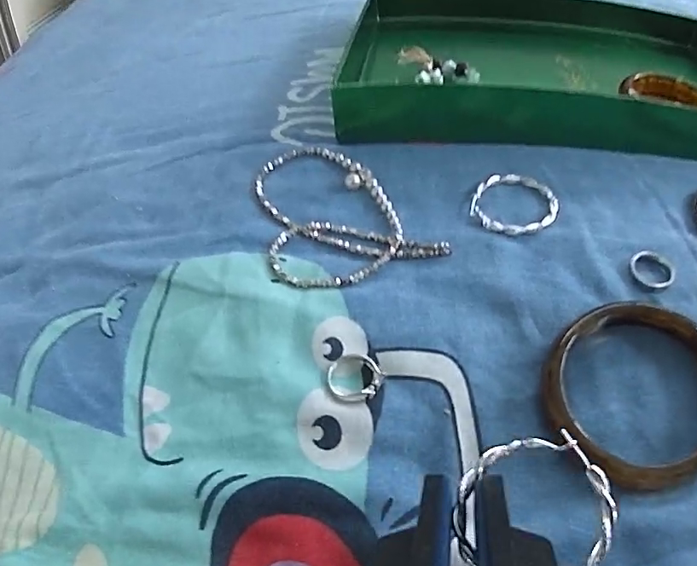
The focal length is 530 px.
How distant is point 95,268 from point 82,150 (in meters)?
0.14

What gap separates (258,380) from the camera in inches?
7.61

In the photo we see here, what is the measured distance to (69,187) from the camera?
30.5 cm

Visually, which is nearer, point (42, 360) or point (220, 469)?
point (220, 469)

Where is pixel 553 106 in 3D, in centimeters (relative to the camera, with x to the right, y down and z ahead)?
(10.1, -9.5, 24.8)

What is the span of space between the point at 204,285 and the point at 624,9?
16.36 inches

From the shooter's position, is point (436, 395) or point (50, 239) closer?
point (436, 395)

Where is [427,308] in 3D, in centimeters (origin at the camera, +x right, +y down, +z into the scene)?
(3.1, 1.0, 20.5)

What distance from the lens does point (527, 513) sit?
0.487 ft

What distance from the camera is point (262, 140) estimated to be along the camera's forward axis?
29.5 cm

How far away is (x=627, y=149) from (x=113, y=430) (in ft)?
0.94

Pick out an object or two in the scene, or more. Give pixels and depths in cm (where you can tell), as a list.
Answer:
- twisted silver hoop (540, 502)
- plain small ring (653, 269)
- amber bangle (668, 89)
- small silver ring (354, 378)
- beaded silver necklace (335, 229)
- blue cartoon-print bedspread (130, 135): 33.3 cm

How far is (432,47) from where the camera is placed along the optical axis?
1.223 ft

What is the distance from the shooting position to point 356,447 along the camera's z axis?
0.563 feet

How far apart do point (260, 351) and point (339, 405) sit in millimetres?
40

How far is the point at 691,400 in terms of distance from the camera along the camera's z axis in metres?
0.16

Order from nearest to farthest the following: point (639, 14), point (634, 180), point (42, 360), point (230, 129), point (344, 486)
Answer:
point (344, 486) → point (42, 360) → point (634, 180) → point (230, 129) → point (639, 14)

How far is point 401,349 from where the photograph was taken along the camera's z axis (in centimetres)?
19.4
